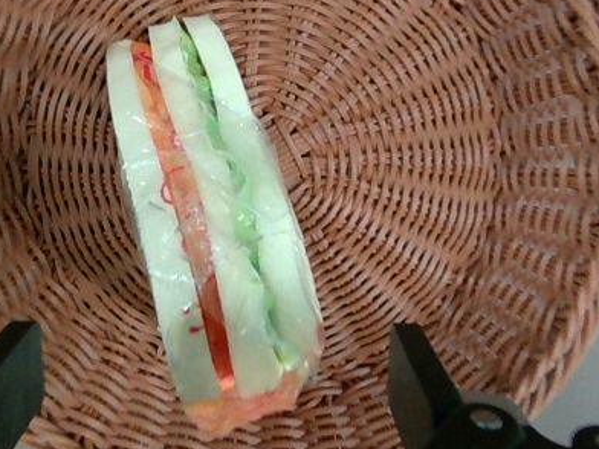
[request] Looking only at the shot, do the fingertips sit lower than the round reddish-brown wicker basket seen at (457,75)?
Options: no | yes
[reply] yes
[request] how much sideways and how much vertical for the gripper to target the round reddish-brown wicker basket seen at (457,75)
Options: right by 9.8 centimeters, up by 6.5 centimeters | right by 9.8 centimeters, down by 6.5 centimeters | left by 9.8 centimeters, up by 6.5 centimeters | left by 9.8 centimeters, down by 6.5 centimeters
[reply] right by 9.8 centimeters, up by 6.5 centimeters
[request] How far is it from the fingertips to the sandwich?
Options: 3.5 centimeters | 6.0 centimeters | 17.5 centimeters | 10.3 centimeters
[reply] 3.5 centimeters
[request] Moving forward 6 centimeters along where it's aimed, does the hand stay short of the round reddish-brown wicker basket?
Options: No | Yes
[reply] Yes
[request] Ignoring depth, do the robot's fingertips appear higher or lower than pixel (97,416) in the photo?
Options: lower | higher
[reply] higher
